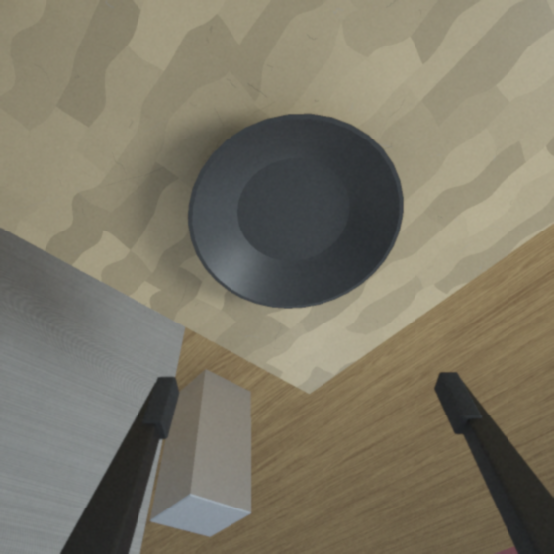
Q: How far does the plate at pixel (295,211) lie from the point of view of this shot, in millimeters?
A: approximately 272 millimeters
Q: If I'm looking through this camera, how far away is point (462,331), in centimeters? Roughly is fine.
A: approximately 175 centimeters
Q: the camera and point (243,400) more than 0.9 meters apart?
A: yes
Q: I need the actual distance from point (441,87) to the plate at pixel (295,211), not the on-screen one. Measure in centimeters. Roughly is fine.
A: approximately 12 centimeters
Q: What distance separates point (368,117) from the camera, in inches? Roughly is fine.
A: approximately 9 inches
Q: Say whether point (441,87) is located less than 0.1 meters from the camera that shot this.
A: no
